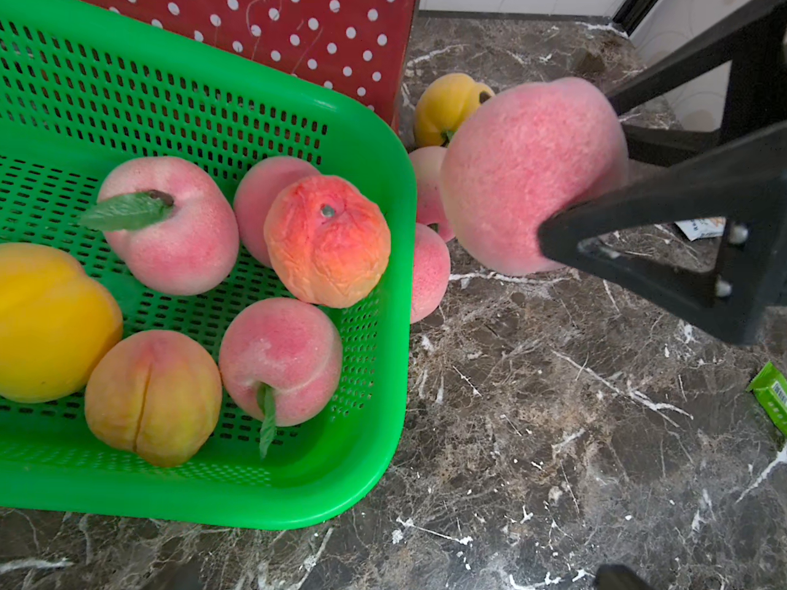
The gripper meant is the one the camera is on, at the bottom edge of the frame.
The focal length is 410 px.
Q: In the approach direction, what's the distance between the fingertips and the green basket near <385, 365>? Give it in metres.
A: Looks like 0.149 m.
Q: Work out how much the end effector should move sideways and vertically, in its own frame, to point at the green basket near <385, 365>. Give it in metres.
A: You'd move 0.005 m left and 0.028 m down.
